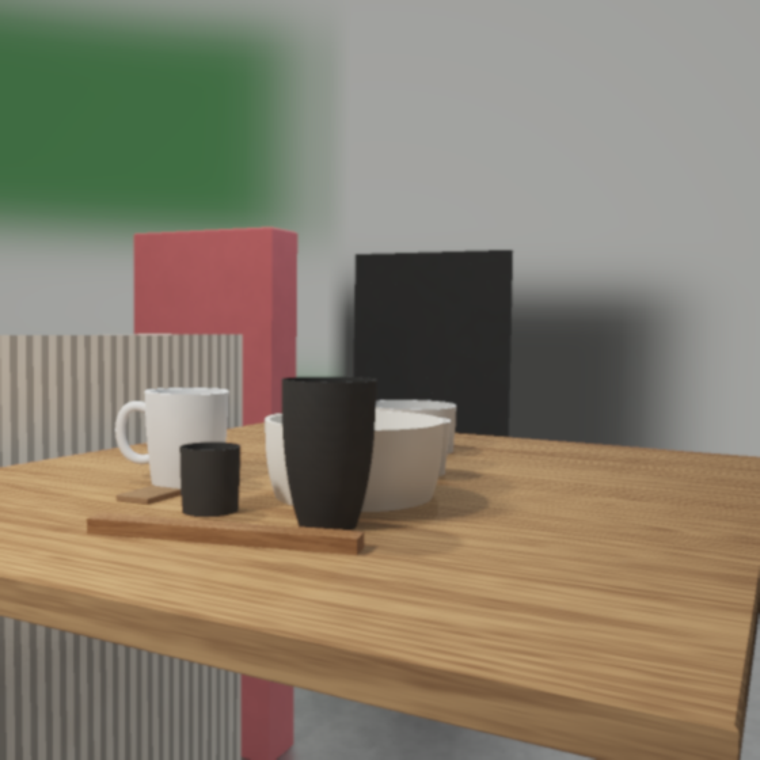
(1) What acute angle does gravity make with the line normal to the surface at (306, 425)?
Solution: approx. 88 deg
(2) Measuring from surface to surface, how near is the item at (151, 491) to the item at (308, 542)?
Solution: approx. 87 millimeters
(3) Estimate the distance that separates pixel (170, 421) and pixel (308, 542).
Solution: approx. 285 millimeters
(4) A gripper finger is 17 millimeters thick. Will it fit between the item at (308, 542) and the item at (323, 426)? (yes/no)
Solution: yes
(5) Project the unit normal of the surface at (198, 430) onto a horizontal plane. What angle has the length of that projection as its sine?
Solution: approx. 87 deg
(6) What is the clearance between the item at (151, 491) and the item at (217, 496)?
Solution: approx. 40 millimeters
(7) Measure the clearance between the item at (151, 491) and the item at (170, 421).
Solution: approx. 22 millimeters
